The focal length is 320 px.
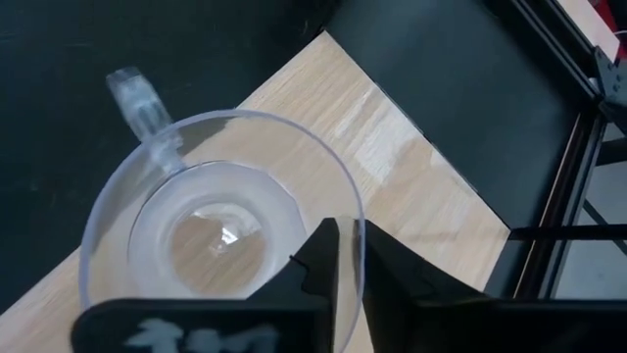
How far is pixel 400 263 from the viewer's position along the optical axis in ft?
0.235

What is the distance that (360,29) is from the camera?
0.784ft

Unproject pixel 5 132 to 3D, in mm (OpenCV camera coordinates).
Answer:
(-152, -22, 154)

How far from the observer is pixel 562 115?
0.327m

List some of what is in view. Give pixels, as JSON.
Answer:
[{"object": "clear glass cup", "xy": [217, 226]}]

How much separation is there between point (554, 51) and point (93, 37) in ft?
1.307

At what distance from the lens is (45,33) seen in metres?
0.163

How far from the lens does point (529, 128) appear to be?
30.3 cm

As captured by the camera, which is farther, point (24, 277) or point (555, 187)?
point (555, 187)

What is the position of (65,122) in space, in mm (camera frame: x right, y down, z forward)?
(-131, -29, 163)

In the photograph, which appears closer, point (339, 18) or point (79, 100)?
point (79, 100)

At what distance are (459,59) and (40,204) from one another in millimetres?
314

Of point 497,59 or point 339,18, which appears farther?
point 497,59

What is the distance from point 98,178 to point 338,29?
18.3 cm

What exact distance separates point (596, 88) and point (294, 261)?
41.7 centimetres

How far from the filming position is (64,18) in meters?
0.167

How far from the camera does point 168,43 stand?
186 mm

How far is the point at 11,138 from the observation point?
0.154 meters
